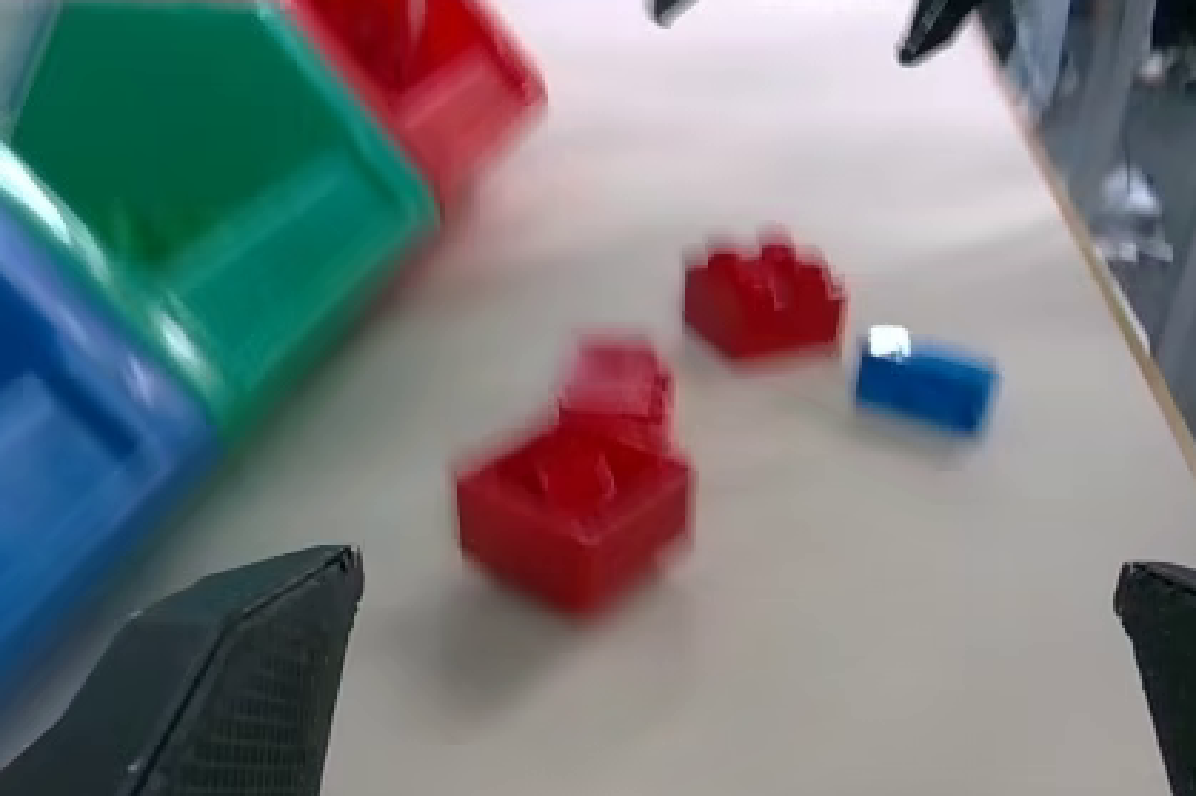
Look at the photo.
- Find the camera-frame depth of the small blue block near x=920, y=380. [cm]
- about 26.8 cm
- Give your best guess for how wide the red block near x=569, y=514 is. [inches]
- about 1.6 in
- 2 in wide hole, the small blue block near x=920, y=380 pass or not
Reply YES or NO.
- YES
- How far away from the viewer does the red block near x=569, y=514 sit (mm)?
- about 205 mm
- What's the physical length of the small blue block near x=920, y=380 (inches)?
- about 1.3 in
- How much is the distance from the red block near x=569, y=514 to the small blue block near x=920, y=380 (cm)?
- about 10.6 cm
